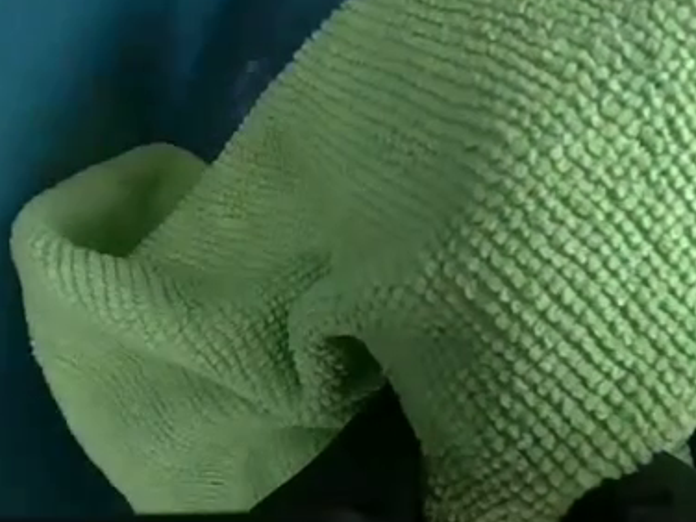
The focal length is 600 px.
The range from the camera to point (x=545, y=395) is 2.7 inches.
From where the picture was taken, the lime green towel seen at (x=596, y=195) is about 2.7 inches away.
For point (x=461, y=197) versus point (x=269, y=6), closer to the camera is point (x=461, y=197).
